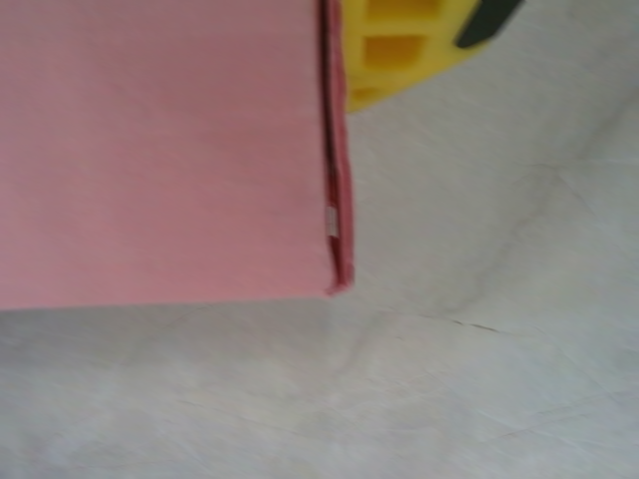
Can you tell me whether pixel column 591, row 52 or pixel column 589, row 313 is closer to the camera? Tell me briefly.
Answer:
I'd say pixel column 591, row 52.
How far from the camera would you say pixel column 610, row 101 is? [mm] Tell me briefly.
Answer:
133 mm, roughly.
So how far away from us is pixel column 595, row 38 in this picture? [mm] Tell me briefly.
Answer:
127 mm, roughly.
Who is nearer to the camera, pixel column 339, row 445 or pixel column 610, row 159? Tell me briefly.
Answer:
Should be pixel column 610, row 159.
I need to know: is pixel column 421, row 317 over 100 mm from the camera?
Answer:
yes
